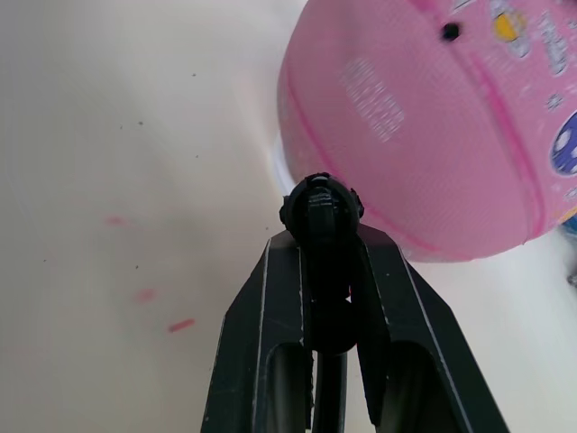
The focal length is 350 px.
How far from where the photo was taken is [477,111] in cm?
11.9

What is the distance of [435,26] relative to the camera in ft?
0.381

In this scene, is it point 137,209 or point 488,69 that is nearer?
point 488,69

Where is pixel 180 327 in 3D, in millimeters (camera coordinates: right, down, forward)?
(-48, 51, 156)

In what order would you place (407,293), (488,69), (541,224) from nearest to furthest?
(407,293), (488,69), (541,224)

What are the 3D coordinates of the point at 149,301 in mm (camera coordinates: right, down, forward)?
(-62, 39, 155)

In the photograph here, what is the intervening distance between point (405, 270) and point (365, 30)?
0.315 ft

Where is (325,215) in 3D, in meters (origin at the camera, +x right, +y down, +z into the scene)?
(0.008, 0.000, 0.079)

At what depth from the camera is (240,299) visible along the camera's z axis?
0.067m

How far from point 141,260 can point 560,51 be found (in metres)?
0.184

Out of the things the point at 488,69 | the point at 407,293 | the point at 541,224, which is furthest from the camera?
the point at 541,224

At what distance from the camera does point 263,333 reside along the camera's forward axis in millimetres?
61

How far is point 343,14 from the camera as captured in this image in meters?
0.131

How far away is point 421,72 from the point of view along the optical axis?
120 millimetres

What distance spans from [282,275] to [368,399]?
0.030 m

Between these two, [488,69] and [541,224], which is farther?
[541,224]

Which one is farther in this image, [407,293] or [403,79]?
[403,79]

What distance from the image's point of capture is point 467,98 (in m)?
0.118

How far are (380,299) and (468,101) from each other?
89mm

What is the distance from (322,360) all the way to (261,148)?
0.184m

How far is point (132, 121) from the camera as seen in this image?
0.199 meters

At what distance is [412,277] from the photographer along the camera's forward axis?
0.225 ft
